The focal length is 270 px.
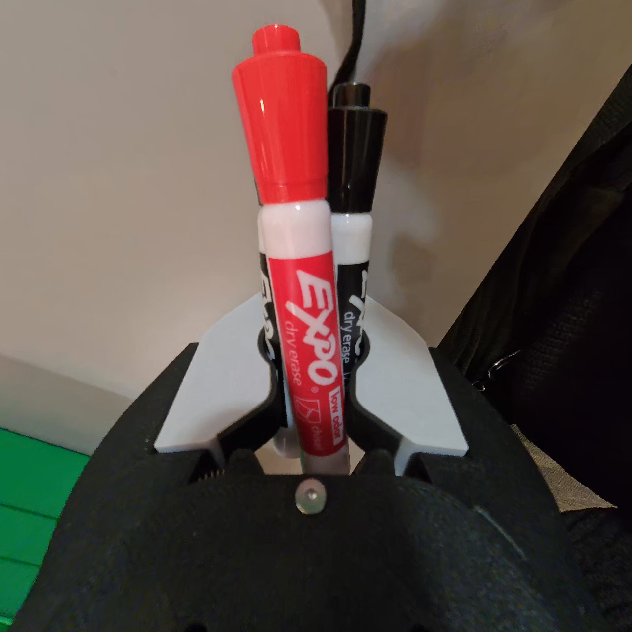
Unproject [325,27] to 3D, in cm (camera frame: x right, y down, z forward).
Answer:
(0.4, -12.1, 11.1)

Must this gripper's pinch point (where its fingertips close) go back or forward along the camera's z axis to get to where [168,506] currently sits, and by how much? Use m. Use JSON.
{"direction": "back", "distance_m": 0.096}

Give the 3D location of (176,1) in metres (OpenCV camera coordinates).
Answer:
(-0.058, -0.130, 0.109)

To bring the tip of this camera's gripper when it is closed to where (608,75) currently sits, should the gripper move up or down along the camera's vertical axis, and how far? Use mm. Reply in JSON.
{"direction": "up", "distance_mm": 94}

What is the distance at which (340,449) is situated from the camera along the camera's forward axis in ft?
0.29

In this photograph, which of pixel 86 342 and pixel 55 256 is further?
pixel 86 342

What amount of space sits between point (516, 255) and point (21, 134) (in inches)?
12.30

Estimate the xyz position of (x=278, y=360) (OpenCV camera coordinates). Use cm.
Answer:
(-1.2, 1.5, 8.7)

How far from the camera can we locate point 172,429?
0.216 ft

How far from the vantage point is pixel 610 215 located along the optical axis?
166 millimetres

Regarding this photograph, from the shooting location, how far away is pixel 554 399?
20.6cm

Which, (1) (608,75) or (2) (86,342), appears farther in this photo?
(2) (86,342)

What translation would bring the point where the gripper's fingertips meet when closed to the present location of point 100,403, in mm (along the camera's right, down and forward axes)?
(-172, 79, 69)

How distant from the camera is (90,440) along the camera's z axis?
0.770 ft

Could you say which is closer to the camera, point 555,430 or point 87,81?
point 87,81

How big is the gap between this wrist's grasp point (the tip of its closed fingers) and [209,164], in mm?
87

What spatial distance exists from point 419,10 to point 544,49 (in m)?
0.06

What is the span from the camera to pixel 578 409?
0.640 ft

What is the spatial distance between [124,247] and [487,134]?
0.661 feet

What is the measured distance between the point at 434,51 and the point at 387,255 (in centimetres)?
8.8

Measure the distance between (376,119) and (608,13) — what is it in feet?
0.44

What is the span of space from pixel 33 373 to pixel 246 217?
8.26 inches

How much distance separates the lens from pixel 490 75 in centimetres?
11.6

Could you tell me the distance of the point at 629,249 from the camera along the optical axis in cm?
15.4

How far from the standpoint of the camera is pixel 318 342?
0.230ft

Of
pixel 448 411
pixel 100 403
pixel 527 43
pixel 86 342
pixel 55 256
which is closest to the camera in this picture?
pixel 448 411

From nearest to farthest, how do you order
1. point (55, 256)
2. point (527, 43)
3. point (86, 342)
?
point (527, 43)
point (55, 256)
point (86, 342)
